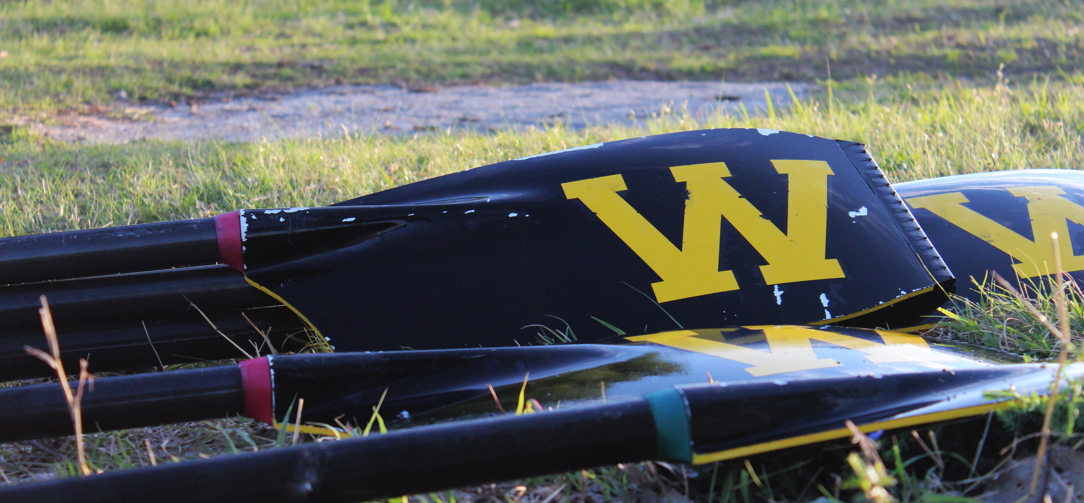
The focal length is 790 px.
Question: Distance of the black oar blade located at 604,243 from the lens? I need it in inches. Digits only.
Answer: 23.6

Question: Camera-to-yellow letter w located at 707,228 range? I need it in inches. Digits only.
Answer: 23.7

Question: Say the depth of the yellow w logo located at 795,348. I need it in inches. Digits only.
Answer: 19.5

